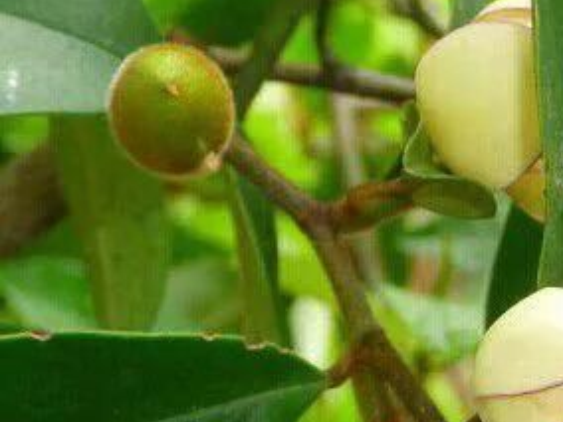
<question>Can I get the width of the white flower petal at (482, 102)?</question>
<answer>1.3 cm</answer>
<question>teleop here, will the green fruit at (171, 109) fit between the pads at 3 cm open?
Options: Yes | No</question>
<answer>Yes</answer>
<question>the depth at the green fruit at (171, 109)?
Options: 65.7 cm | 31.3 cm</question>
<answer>31.3 cm</answer>
